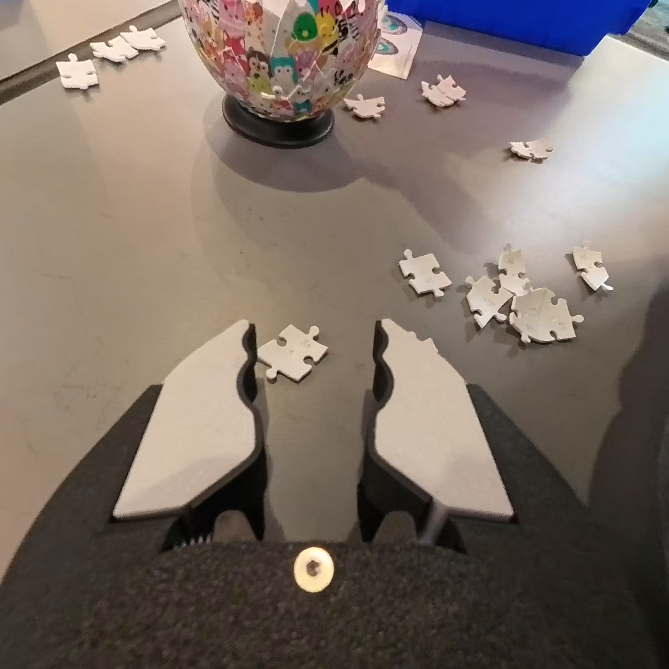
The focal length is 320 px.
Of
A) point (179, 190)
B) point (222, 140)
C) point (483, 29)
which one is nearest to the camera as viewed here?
point (179, 190)

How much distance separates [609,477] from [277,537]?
0.178 meters

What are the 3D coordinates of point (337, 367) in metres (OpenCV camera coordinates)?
(0.001, 0.019, 0.177)

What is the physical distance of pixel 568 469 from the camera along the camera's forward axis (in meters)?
0.175

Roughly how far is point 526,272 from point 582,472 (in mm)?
134

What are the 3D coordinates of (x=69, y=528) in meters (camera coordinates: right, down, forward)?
(-0.048, 0.035, 0.054)

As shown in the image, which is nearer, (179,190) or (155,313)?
(155,313)

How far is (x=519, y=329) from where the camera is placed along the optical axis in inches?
8.19

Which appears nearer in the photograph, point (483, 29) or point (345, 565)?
point (345, 565)

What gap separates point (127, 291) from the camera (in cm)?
17.3

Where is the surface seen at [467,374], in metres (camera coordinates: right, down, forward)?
(0.076, 0.024, 0.191)

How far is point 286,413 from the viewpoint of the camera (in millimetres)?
160

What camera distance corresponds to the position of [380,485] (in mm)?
70

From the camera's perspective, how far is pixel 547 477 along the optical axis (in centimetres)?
6.8

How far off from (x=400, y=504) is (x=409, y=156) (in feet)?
0.922

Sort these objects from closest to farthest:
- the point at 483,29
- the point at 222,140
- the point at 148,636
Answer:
the point at 148,636 → the point at 222,140 → the point at 483,29

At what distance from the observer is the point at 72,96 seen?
0.233m

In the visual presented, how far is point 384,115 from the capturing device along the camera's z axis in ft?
0.972

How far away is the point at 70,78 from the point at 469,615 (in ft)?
1.218

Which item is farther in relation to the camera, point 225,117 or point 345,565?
point 225,117

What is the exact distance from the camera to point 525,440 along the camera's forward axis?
7.6 centimetres

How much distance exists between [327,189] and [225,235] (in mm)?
86

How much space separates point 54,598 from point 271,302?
15.4cm
